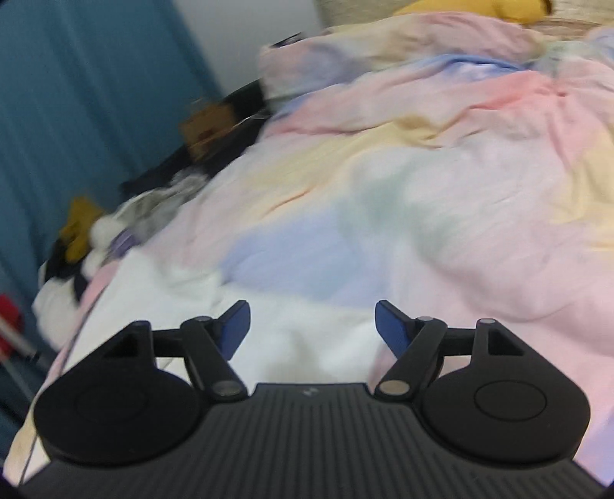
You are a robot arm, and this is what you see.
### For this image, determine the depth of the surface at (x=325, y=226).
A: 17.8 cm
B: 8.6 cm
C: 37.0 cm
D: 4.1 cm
C

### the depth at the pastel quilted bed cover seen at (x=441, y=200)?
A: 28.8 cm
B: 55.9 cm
A

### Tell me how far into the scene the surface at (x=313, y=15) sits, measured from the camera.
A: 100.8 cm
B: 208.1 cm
A

